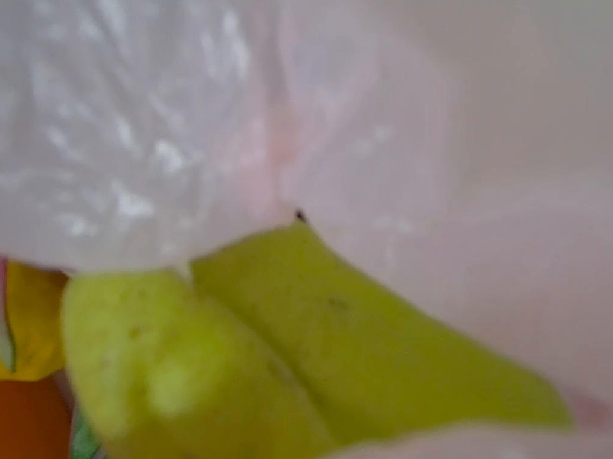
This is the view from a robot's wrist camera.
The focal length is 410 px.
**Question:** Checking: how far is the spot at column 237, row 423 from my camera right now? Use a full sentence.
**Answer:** The spot at column 237, row 423 appears at a camera distance of 2.7 inches.

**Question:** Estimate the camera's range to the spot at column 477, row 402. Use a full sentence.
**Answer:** The spot at column 477, row 402 sits 2.8 inches from the camera.

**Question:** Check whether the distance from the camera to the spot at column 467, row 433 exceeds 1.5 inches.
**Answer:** yep

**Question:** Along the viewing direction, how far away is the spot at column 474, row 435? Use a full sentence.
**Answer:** From where the picture was taken, the spot at column 474, row 435 is about 2.7 inches away.

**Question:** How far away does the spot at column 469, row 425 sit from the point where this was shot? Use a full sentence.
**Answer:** The depth of the spot at column 469, row 425 is 2.7 inches.

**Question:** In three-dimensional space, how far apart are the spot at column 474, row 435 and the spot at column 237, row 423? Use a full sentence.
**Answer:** Measured in 3D, the distance from the spot at column 474, row 435 to the spot at column 237, row 423 is 1.5 inches.

